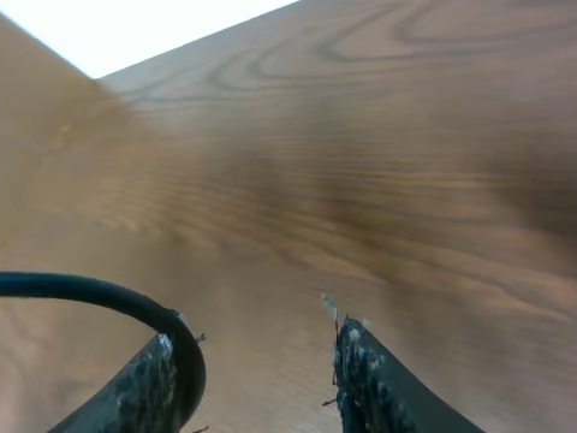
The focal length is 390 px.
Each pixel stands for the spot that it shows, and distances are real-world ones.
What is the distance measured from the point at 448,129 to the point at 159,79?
0.55 metres

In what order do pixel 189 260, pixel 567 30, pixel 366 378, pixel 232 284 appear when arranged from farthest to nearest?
pixel 189 260 > pixel 232 284 > pixel 567 30 > pixel 366 378

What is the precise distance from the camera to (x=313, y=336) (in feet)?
0.98

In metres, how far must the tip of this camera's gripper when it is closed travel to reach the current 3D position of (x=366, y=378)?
0.03

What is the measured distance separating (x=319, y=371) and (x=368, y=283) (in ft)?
0.24

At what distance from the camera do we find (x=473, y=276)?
256 millimetres

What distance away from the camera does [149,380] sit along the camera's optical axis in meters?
0.08

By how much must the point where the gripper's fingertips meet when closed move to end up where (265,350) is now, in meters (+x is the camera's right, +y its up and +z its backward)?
(-0.011, -0.075, -0.225)

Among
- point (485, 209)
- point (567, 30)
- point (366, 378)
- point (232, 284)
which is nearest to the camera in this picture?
point (366, 378)

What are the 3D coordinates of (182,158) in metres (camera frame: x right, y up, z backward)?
(-0.146, 0.080, -0.522)

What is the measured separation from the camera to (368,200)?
32.4 centimetres

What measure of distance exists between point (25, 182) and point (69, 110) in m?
0.20

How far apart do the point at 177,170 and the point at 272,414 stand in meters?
0.34

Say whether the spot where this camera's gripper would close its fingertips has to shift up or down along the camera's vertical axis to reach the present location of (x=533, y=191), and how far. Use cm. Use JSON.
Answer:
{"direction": "up", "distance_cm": 5.0}

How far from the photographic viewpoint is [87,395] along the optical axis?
0.43 meters

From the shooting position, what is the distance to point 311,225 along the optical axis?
13.61 inches

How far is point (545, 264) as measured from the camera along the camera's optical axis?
23.7 cm

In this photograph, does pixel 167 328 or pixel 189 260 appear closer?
pixel 167 328

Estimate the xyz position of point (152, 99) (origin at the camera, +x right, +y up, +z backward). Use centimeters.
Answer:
(-24.0, 20.6, -66.5)

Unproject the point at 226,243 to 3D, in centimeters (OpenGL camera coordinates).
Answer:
(-6.4, -2.8, -39.9)

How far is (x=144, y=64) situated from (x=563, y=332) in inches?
30.76

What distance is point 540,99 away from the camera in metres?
0.28

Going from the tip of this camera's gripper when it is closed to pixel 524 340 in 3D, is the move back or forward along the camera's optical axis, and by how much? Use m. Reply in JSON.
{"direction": "forward", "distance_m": 0.133}

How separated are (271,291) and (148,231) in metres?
0.23

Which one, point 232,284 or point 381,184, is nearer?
point 381,184

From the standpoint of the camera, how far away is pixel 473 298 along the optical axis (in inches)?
9.86
